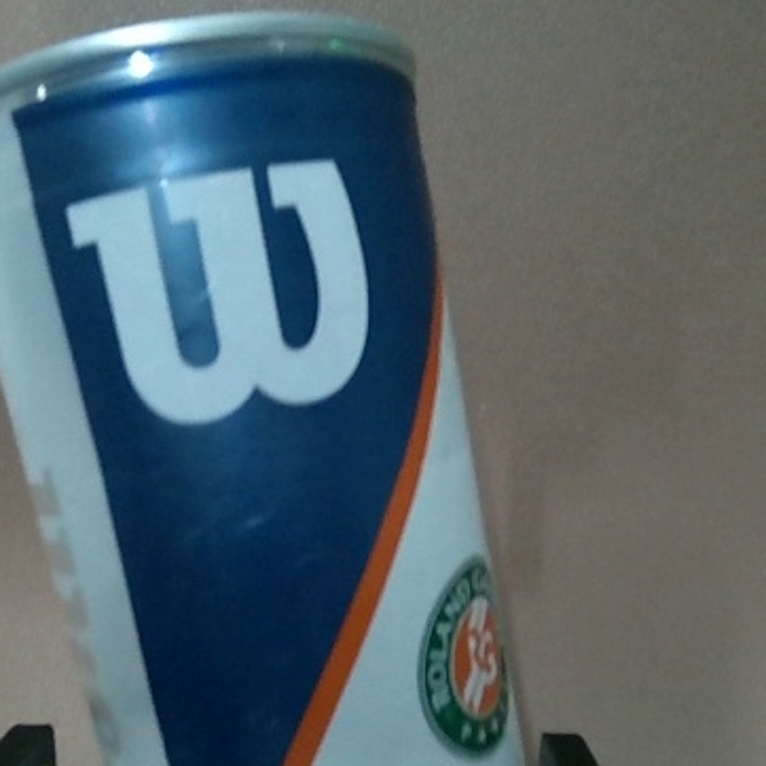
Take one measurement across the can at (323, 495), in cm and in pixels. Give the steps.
True span ≈ 6.1 cm
Edge pixels: (49, 543), (474, 469)
Span in the image = √((474 − 49)² + (543 − 469)²) = 431 px
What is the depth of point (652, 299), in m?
0.175
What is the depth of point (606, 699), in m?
0.188
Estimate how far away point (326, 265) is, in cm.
10.3
